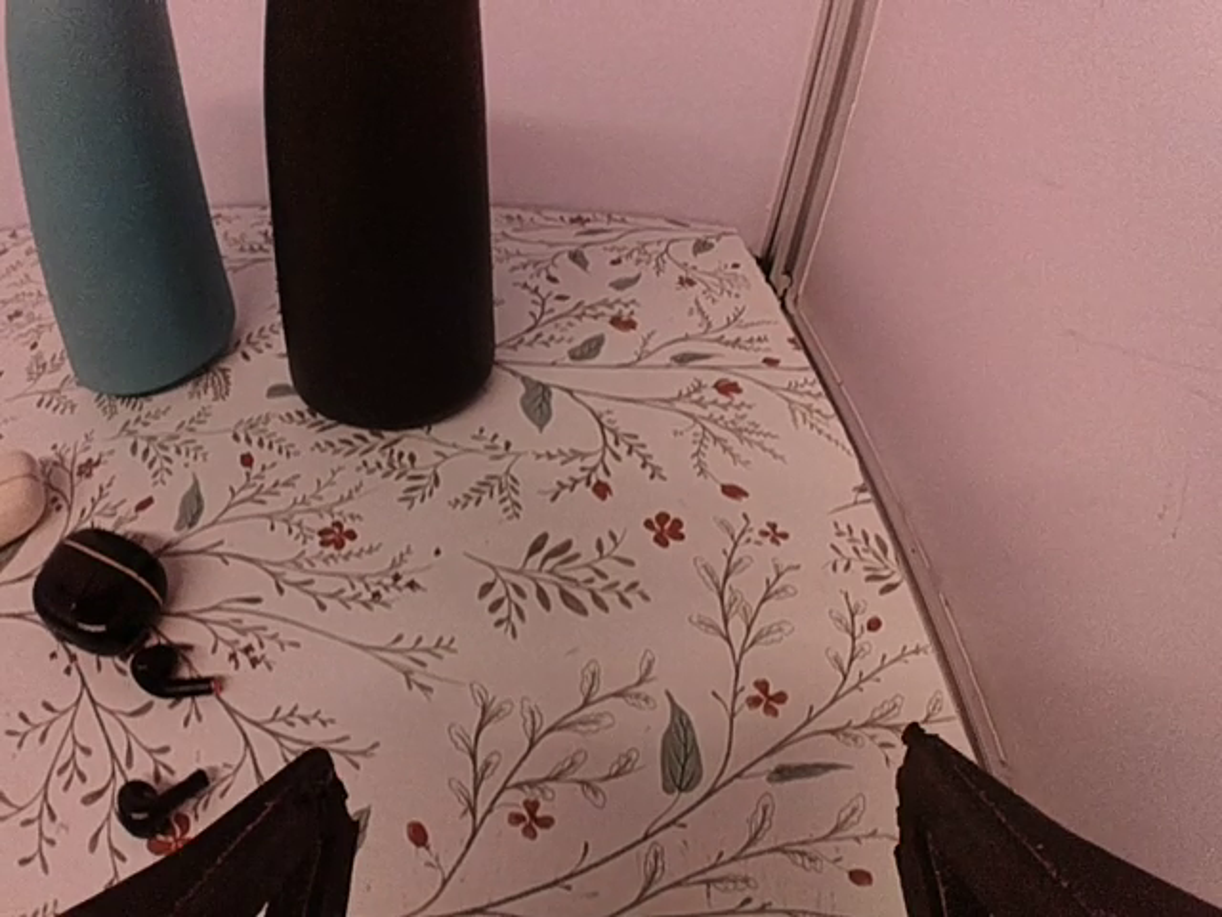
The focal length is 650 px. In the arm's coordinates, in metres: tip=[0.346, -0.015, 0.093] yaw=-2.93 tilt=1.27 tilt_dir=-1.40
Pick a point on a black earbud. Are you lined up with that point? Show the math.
Black earbud: at (155, 667)
Where the gripper would land if lowered vertically: (581, 883)
Gap right in the image: about -0.142 m
Gap up in the image: about 0.047 m
Image right, in the arm's axes = (cos(yaw), sin(yaw)) = (cos(-2.93), sin(-2.93)) = (-0.978, -0.210)
Image up, in the arm's axes = (-sin(yaw), cos(yaw)) = (0.210, -0.978)
Move = gap right * image right + gap up * image up = -0.142 * (-0.978, -0.210) + 0.047 * (0.210, -0.978) = (0.149, -0.016) m
Goal = tip + move = (0.346, -0.015) + (0.149, -0.016) = (0.495, -0.031) m
Length of the move = sqrt(0.149^2 + (-0.016)^2) = 0.150 m
Lined up (within 0.02 m)? 0.150 >= 0.02, so no
